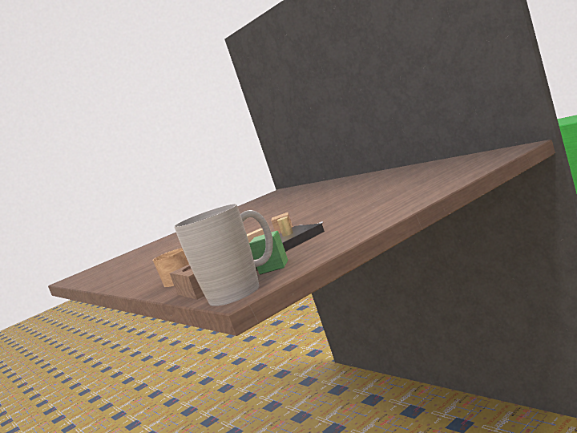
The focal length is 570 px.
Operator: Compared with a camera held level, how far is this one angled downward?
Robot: about 9°
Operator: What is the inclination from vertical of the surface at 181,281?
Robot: about 0°
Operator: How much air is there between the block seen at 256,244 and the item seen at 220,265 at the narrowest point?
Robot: about 0.7 inches
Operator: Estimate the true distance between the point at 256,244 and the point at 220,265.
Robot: about 4.3 inches
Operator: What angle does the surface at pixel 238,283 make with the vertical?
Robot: about 7°
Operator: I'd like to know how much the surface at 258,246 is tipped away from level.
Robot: about 89°
